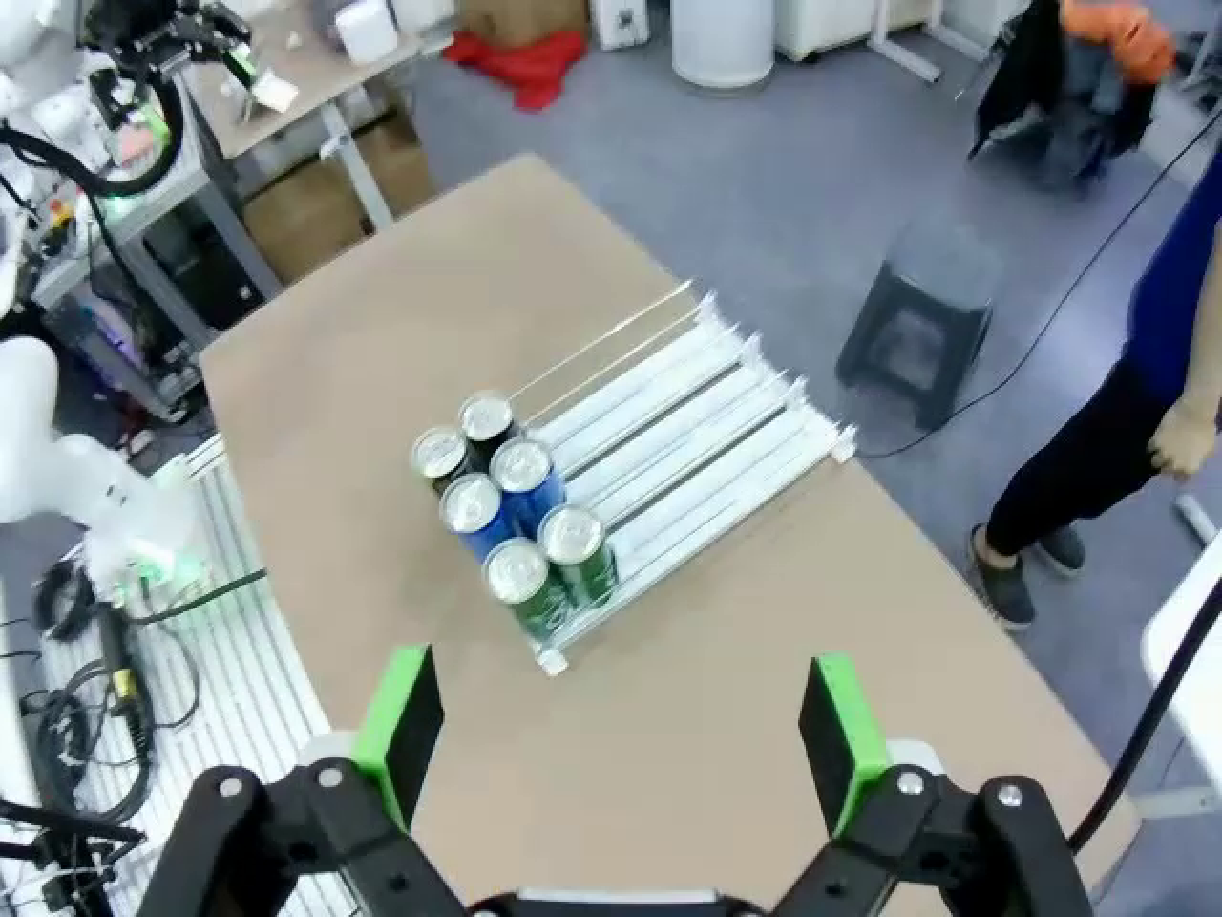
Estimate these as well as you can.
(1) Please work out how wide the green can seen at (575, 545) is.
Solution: Looks like 4.5 centimeters.
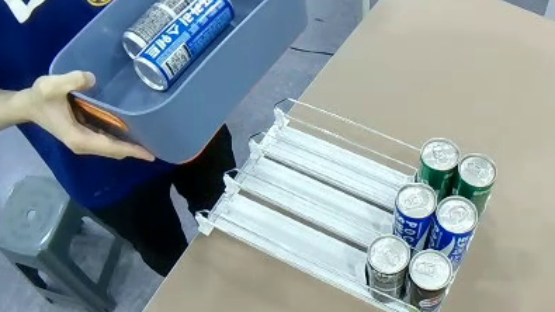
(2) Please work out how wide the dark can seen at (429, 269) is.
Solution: Looks like 4.7 centimeters.
